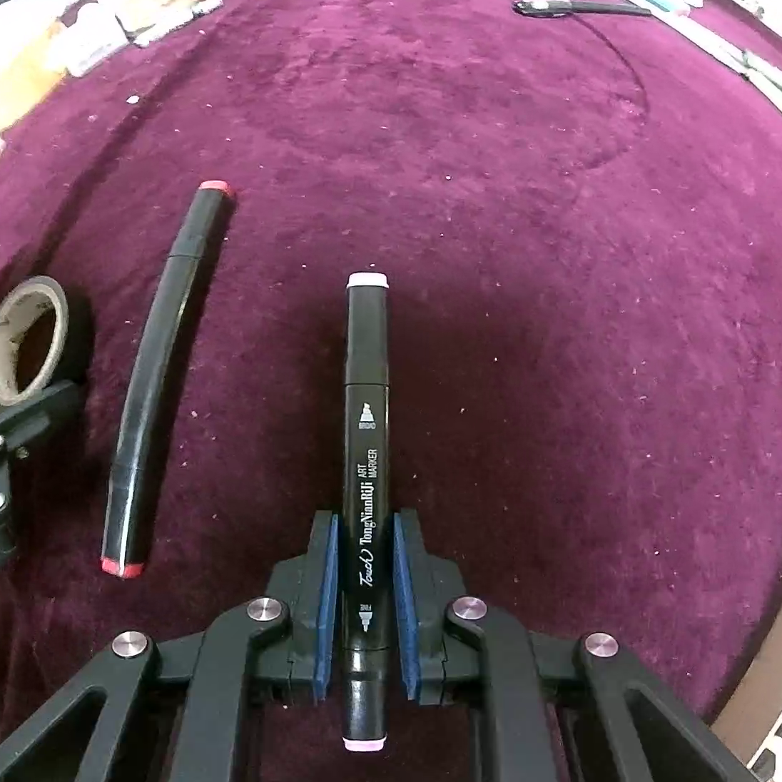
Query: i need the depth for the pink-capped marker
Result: approx. 11.6cm
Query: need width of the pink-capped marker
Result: approx. 1.4cm
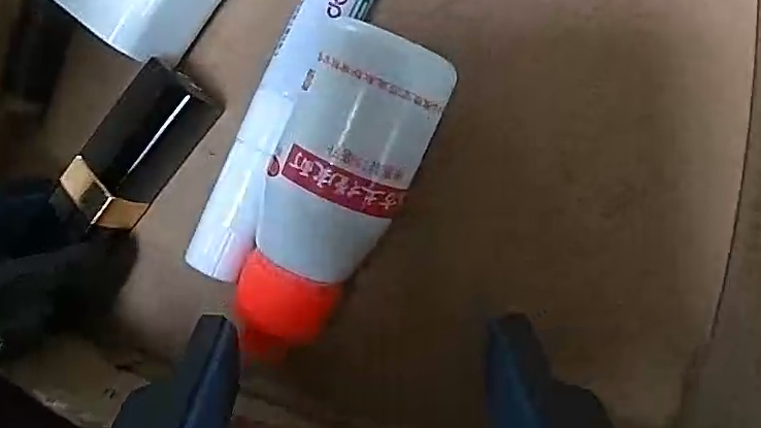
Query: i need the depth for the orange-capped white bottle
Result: approx. 11.4cm
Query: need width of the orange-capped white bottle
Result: approx. 2.6cm
